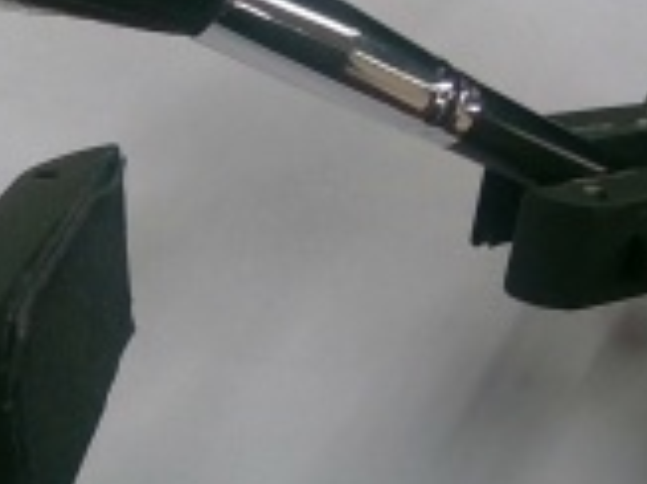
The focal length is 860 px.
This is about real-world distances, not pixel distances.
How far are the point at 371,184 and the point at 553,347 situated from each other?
69mm

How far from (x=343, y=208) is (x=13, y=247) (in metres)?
0.16

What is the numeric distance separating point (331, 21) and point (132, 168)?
106 millimetres

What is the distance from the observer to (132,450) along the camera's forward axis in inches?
7.06

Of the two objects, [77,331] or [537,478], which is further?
[537,478]

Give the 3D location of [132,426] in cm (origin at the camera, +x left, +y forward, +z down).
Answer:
(4.0, 18.2, 3.8)

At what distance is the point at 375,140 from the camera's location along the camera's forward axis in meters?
0.25

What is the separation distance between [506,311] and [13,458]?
0.19 metres

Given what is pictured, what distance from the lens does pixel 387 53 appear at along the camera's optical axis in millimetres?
123

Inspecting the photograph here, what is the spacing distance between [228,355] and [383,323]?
0.04 meters

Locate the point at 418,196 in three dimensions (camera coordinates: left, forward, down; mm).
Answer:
(-28, 251, -13)

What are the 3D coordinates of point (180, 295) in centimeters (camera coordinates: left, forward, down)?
(3.3, 20.1, 1.2)

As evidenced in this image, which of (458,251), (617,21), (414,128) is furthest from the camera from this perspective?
(617,21)

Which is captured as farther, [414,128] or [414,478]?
[414,478]

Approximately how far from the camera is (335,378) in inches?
8.26

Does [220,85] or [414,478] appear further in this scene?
[220,85]

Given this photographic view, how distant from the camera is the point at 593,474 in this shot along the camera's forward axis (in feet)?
0.76

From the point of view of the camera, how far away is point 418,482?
8.16 inches

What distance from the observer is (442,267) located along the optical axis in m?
0.24

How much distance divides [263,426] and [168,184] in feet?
0.21

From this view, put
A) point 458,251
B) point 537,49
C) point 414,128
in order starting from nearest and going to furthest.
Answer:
1. point 414,128
2. point 458,251
3. point 537,49

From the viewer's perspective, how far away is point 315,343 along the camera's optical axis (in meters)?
0.21

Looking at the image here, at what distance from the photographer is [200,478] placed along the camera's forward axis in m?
0.18
